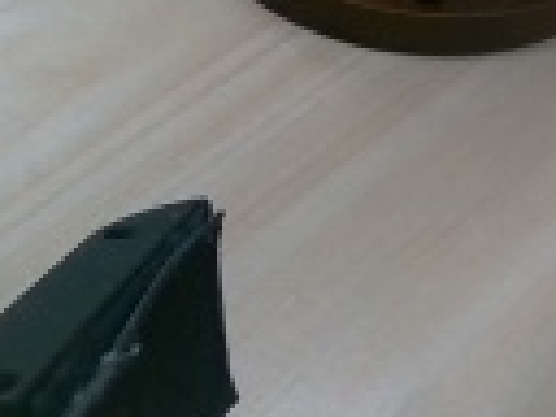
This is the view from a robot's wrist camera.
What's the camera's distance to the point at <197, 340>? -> 94 mm
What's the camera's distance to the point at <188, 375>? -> 92 mm
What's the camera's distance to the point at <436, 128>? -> 187 mm
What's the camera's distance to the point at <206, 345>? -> 96 mm
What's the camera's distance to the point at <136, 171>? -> 178 mm
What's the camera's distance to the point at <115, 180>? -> 177 mm
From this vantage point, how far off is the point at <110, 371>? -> 77 mm
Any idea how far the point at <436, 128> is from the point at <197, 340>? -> 105 mm
